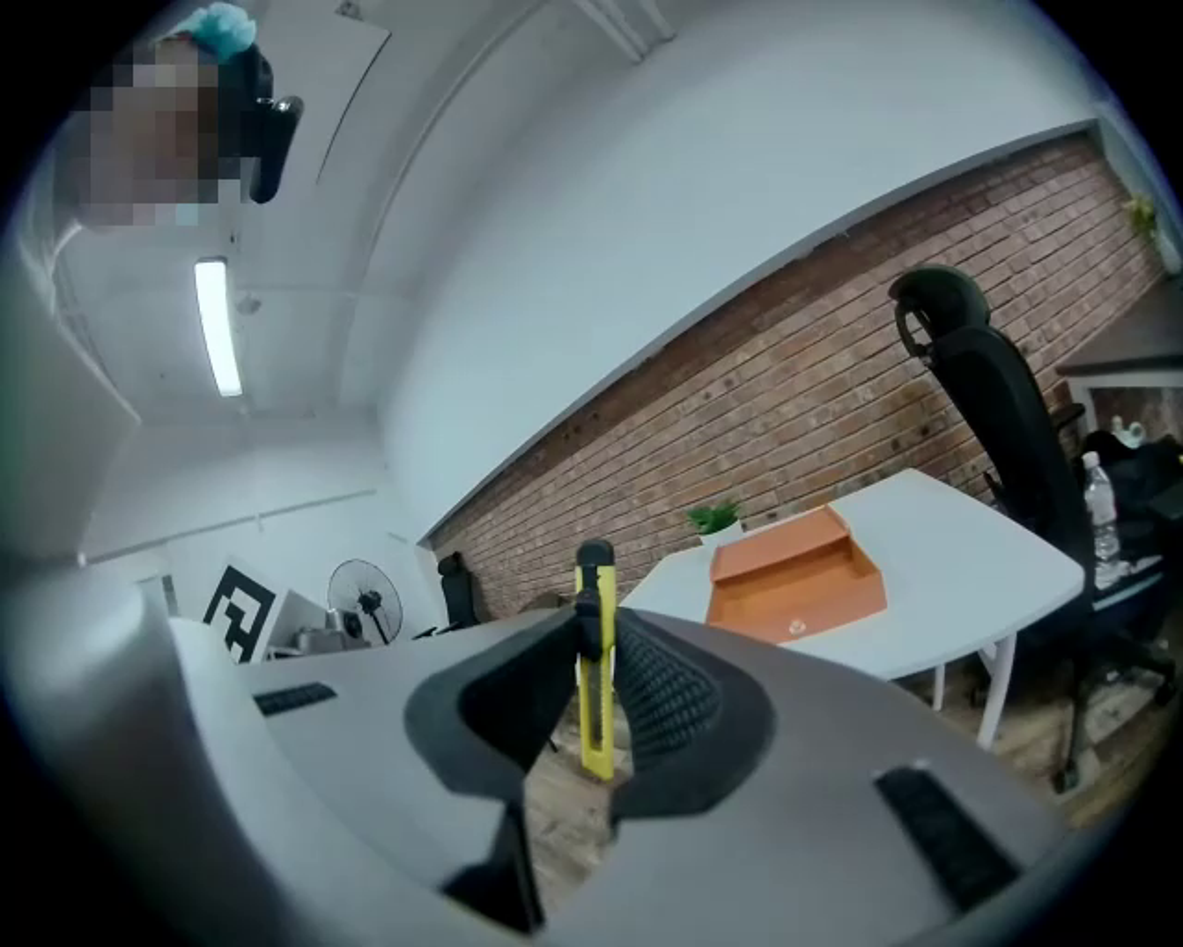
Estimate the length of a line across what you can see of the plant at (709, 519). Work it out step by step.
Actual size ≈ 11.2 cm
Opposite edges: (692, 523), (737, 513)
Size in the image = √((737 - 692)² + (523 - 513)²) = 46 px
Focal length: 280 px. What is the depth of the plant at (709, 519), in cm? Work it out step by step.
Depth = focal length · actual size / size in the image = 280 · 11.2 / 46 = 68.2 cm
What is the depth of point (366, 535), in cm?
234.1
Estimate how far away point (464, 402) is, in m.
1.566
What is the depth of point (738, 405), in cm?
86.9
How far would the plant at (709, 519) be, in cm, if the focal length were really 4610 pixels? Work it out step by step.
Depth = focal length · actual size / size in the image = 4610 · 11.2 / 46 = 1122.4 cm
